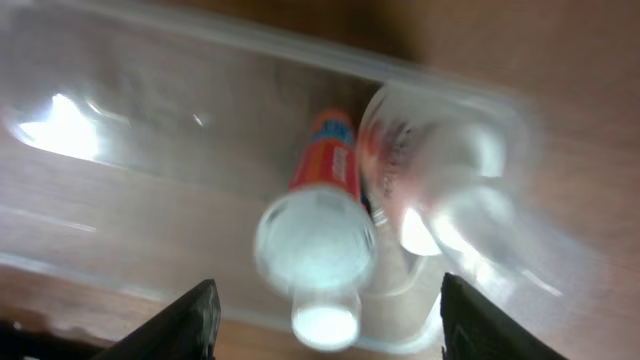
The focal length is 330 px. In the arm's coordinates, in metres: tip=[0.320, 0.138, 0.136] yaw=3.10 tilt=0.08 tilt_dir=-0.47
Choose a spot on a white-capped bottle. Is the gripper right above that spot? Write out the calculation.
White-capped bottle: pixel (315, 245)
Going straight down, the gripper lands at: (317, 287)
Gap right in the image ~ -0.001 m
Gap up in the image ~ 0.016 m
Image right, in the arm's axes = (cos(yaw), sin(yaw)) = (cos(3.10), sin(3.10)) = (-0.999, 0.042)
Image up, in the arm's axes = (-sin(yaw), cos(yaw)) = (-0.042, -0.999)
Move = gap right * image right + gap up * image up = -0.001 * (-0.999, 0.042) + 0.016 * (-0.042, -0.999) = (0.000, -0.016) m
New position = tip + move = (0.320, 0.138) + (0.000, -0.016) = (0.320, 0.122) m
Length of the move = sqrt(0.000**2 + (-0.016)**2) = 0.016 m
Lined up (within 0.02 m)? 0.016 < 0.02, so yes
